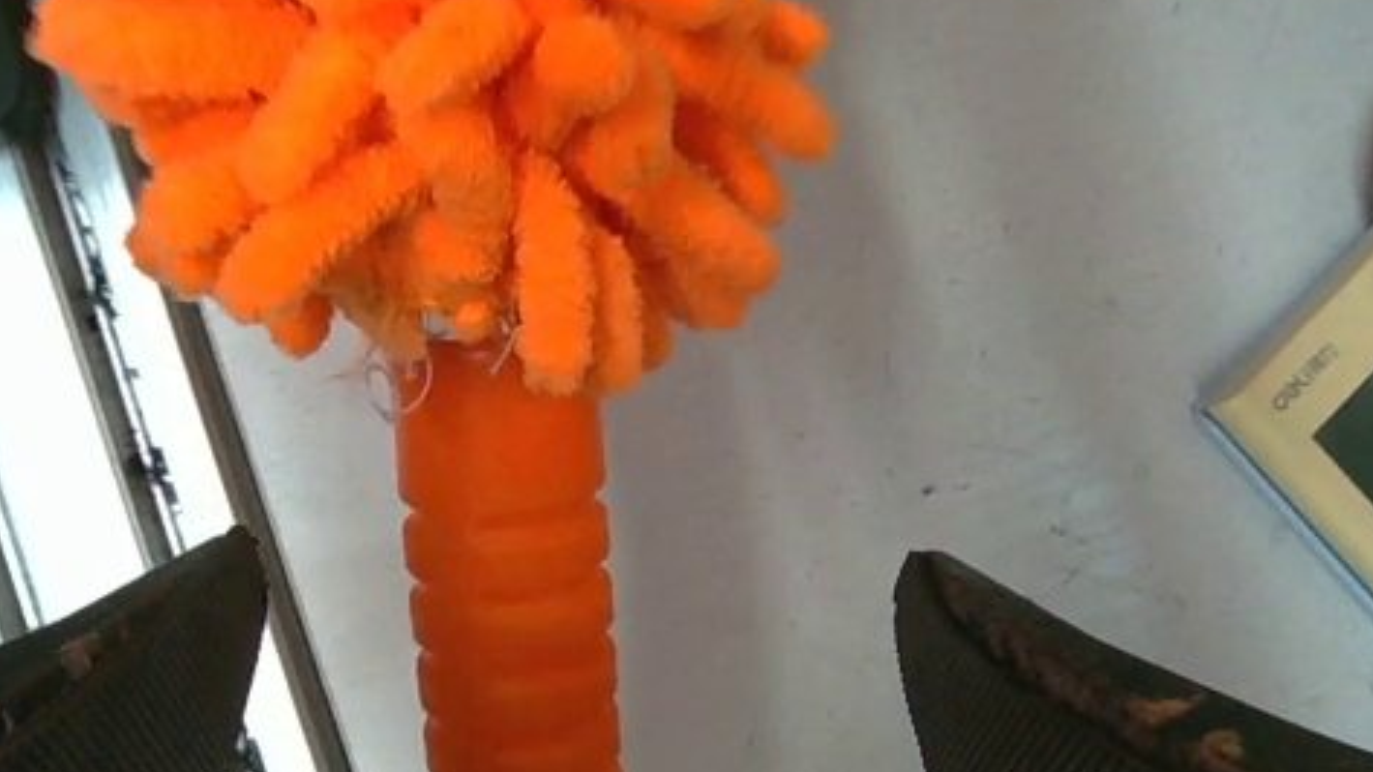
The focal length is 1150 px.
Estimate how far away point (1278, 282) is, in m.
0.24
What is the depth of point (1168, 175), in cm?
23.8
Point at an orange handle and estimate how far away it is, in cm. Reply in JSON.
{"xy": [500, 462], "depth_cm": 11.9}
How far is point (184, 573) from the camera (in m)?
0.13
